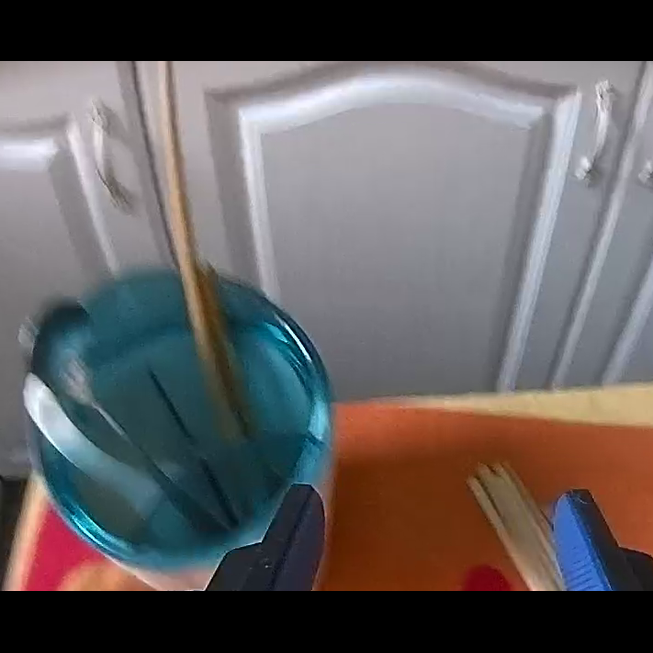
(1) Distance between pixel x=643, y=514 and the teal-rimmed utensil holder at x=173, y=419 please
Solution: 10.4 in
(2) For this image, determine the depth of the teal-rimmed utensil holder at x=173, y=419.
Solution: 9.9 in
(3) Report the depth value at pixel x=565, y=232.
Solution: 21.5 in
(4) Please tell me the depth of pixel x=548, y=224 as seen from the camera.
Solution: 21.3 in
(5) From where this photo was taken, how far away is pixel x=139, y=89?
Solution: 17.1 in
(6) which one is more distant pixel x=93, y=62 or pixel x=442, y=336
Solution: pixel x=442, y=336
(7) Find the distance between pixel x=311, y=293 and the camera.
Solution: 23.6 in
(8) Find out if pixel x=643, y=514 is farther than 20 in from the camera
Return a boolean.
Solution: false
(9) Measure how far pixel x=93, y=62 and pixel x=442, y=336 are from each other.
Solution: 18.6 in
